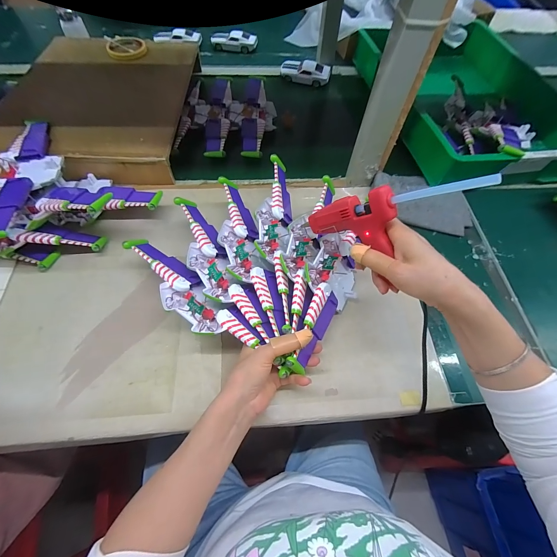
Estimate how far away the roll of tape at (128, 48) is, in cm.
66.0
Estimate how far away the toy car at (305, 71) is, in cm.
74.0
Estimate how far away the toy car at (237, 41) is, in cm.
80.3
